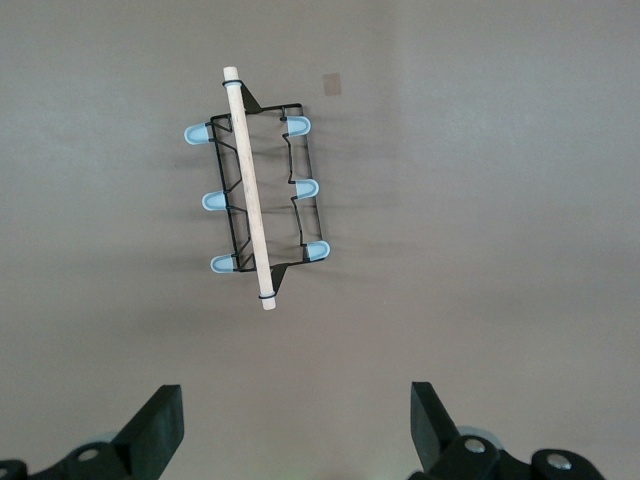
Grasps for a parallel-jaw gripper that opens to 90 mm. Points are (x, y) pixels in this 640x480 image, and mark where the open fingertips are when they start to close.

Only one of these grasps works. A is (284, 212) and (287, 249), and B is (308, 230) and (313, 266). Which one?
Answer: B

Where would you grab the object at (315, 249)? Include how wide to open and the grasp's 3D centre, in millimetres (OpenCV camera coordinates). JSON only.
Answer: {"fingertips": [[301, 247], [336, 246]], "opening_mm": 48, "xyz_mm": [-6, 4, 536]}

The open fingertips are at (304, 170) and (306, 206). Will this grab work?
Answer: Yes

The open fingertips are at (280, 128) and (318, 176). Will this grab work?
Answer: No

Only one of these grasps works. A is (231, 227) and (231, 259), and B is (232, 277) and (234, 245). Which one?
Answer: B

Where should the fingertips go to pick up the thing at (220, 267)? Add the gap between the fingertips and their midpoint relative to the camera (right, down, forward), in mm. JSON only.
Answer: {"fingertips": [[231, 275], [233, 247]], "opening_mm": 42, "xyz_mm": [-132, 25, 564]}

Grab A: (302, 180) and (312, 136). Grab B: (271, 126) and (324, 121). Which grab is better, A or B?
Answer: B

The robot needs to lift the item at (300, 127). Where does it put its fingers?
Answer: [[298, 111], [299, 146]]

